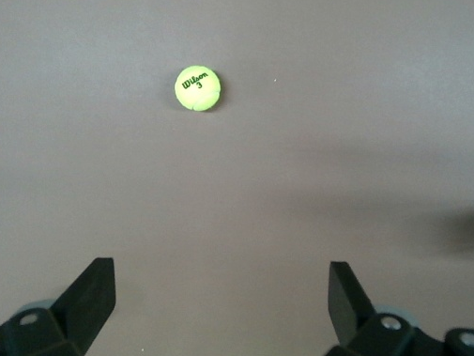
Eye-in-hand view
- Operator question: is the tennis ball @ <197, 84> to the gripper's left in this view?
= yep
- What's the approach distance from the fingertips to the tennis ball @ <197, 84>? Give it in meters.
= 0.383
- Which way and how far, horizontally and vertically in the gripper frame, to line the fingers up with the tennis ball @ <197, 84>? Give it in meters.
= 0.060 left, 0.117 up
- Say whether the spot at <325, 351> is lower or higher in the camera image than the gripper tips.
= lower
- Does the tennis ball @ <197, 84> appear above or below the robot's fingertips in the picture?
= above
